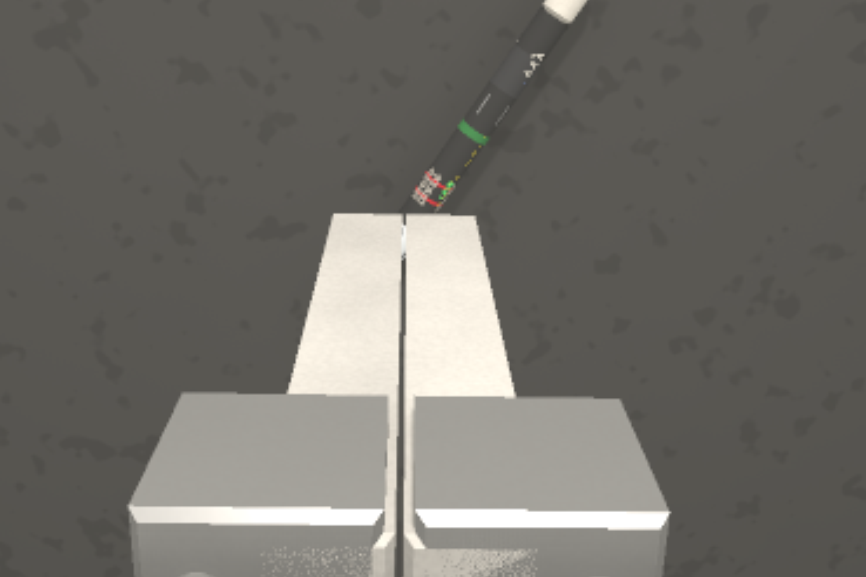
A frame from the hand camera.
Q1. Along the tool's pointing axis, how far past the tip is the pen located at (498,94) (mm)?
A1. 48

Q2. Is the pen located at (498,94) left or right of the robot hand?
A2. right

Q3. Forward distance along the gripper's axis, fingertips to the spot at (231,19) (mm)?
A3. 54

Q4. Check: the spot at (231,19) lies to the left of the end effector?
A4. Yes.

